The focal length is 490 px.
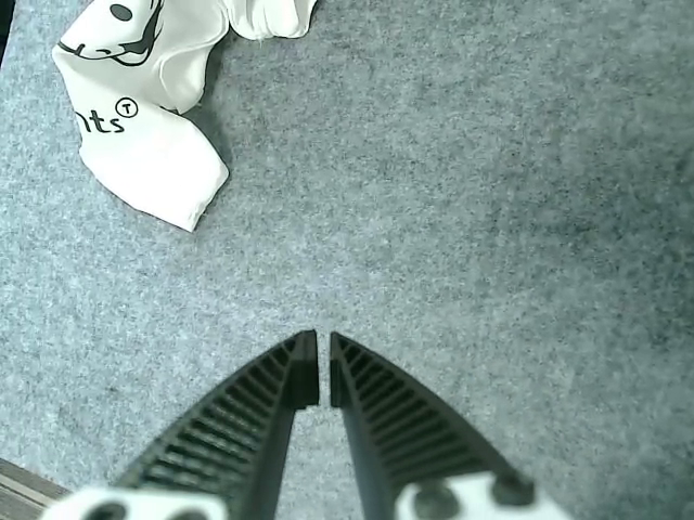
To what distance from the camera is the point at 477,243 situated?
0.267m

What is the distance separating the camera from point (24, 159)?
358 mm

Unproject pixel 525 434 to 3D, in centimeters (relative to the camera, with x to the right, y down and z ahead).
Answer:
(9.4, 9.0, 25.5)

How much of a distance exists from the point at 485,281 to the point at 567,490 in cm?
11.3

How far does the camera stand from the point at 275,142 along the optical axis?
30.3cm

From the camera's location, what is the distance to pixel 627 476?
0.242m

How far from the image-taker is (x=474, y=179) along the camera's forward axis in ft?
0.882

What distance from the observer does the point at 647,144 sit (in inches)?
9.69

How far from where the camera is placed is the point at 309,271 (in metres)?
0.293

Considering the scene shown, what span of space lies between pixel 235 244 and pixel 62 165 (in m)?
0.149

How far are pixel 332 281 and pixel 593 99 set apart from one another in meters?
0.170

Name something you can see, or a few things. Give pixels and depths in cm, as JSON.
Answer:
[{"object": "crumpled white shirt", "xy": [153, 142], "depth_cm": 29.2}]

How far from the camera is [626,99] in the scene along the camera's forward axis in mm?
250

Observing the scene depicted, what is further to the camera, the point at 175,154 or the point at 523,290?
the point at 175,154

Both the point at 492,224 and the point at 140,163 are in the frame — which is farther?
the point at 140,163

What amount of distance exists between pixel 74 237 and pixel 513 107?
298mm

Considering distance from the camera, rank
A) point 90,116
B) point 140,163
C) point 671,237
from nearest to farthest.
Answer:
point 671,237 < point 90,116 < point 140,163

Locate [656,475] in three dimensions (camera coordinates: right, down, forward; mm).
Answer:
(152, 105, 239)
